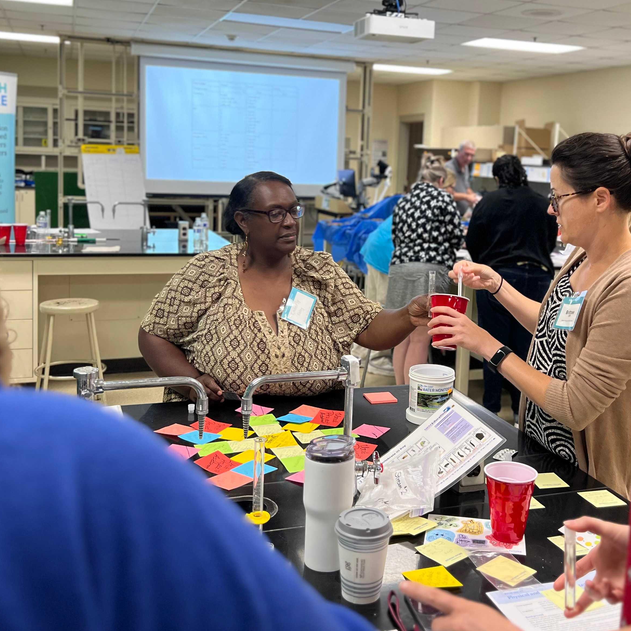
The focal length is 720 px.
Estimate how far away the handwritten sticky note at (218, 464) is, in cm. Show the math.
Edge pixels: (194, 461), (237, 464)
True size ≈ 10.1 cm
Apparent size = √((237 − 194)² + (464 − 461)²) = 43 px
Depth = focal length × true size / apparent size = 720 × 10.1 / 43 = 169.1 cm
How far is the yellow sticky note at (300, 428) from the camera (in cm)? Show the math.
Edge pixels: (282, 426), (319, 426)
True size ≈ 9.7 cm
Apparent size = 319 − 282 = 37 px
Depth = focal length × true size / apparent size = 720 × 9.7 / 37 = 188.8 cm
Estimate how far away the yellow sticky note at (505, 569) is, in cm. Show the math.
Edge pixels: (477, 567), (534, 573)
True size ≈ 10.1 cm
Apparent size = √((534 − 477)² + (573 − 567)²) = 57 px
Depth = focal length × true size / apparent size = 720 × 10.1 / 57 = 127.6 cm
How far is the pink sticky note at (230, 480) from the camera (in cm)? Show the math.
Edge pixels: (208, 480), (252, 477)
True size ≈ 9.9 cm
Apparent size = √((252 − 208)² + (480 − 477)²) = 44 px
Depth = focal length × true size / apparent size = 720 × 9.9 / 44 = 162.0 cm
